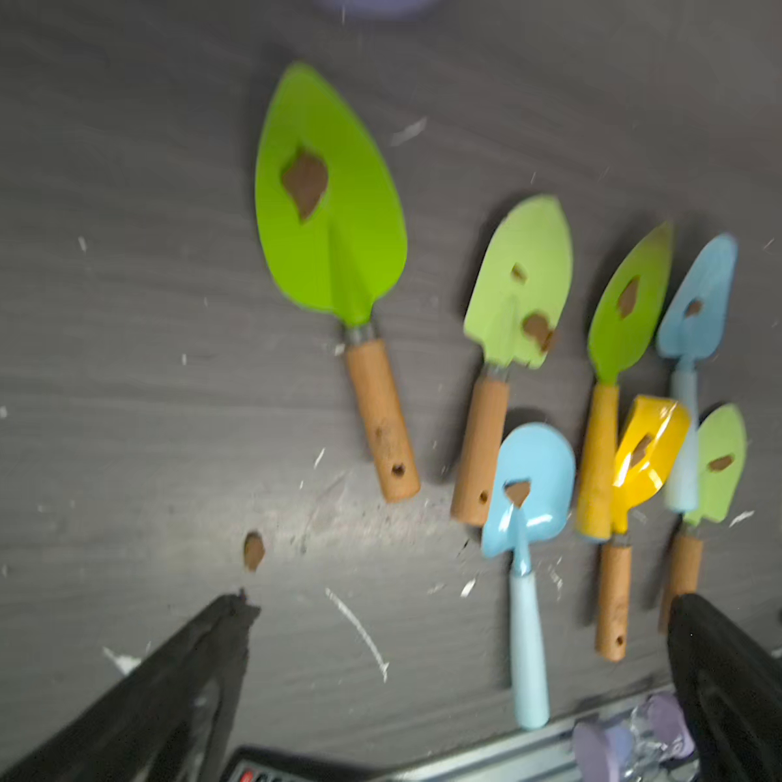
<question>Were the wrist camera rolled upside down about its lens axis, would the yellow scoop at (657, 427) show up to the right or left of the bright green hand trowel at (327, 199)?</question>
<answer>left</answer>
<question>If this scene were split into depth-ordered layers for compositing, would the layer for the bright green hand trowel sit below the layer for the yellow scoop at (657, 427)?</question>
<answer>no</answer>
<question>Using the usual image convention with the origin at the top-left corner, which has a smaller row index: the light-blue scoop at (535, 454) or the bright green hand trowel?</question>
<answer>the bright green hand trowel</answer>
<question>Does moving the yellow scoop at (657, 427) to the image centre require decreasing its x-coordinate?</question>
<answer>yes</answer>
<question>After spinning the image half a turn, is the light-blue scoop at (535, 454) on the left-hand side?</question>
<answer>yes</answer>
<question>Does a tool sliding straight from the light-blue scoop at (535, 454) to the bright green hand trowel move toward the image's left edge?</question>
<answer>yes</answer>
